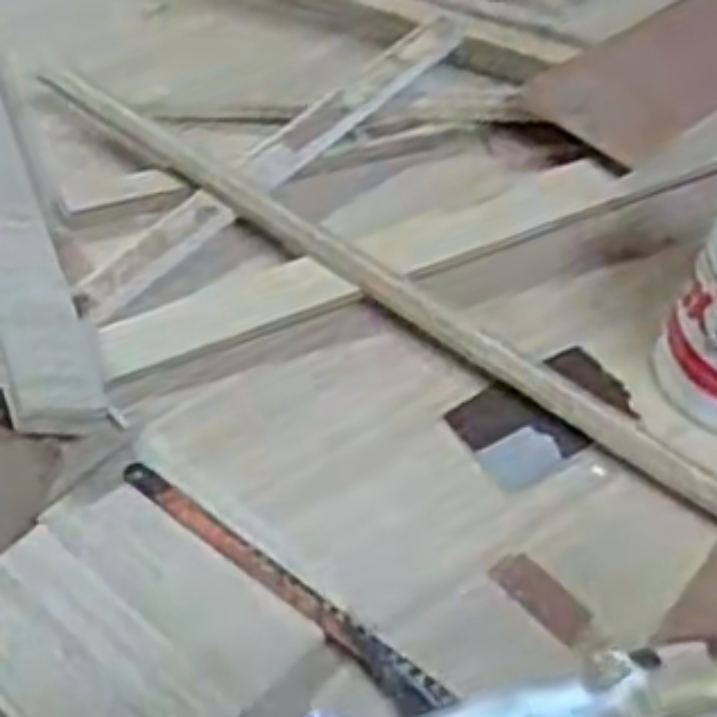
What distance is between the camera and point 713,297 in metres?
0.59

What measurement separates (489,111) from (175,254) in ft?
0.69

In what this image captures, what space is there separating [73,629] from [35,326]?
14.1 cm

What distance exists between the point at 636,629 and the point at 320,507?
14.5cm

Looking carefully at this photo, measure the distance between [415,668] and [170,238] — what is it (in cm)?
25.9

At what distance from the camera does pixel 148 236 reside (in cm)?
66.0

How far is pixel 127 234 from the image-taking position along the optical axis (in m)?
0.66

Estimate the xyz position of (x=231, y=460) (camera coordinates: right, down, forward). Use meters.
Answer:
(-0.058, 0.047, 0.582)

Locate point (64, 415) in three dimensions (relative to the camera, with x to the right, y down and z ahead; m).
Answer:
(-0.131, 0.025, 0.559)

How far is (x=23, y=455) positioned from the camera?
1.873 ft

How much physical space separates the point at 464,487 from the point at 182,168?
0.748 feet

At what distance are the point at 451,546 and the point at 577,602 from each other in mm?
59

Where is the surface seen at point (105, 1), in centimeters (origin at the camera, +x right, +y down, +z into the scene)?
(-15.9, -22.3, 79.9)

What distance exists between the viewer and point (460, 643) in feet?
1.78

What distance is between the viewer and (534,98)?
69.6 cm

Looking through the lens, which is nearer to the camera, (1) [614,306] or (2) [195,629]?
(2) [195,629]

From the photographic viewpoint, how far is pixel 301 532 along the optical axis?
0.56 m

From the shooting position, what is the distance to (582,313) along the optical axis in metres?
0.68

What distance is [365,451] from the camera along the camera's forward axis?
600 millimetres
